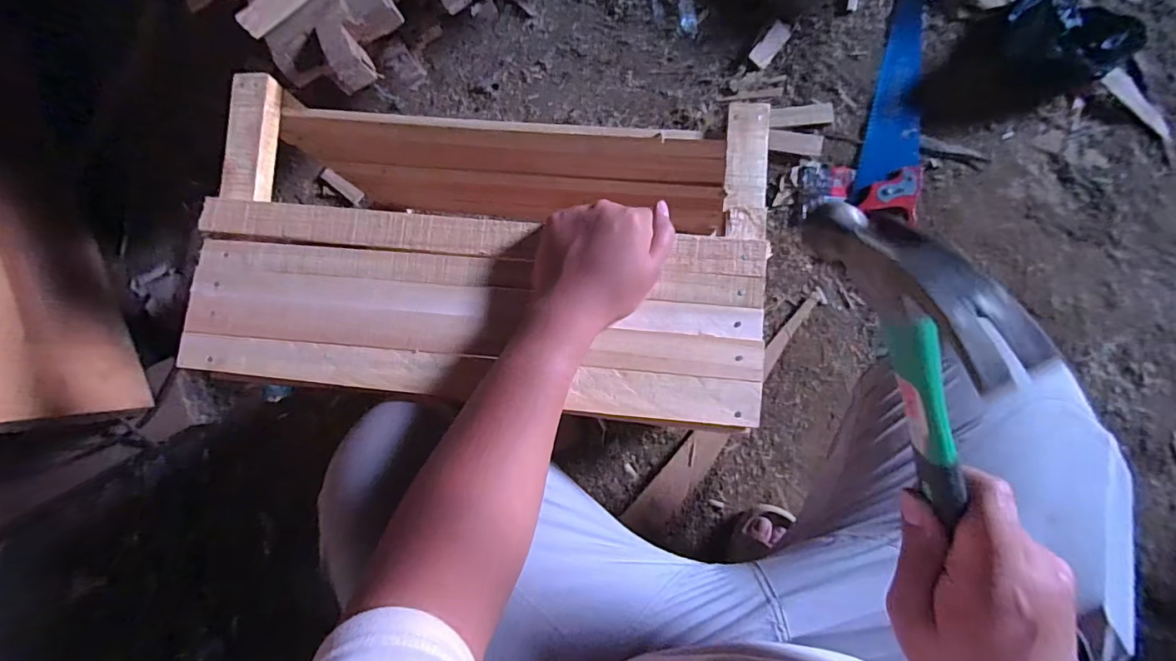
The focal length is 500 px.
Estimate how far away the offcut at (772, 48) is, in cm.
80.1
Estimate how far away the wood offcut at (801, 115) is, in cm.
79.4
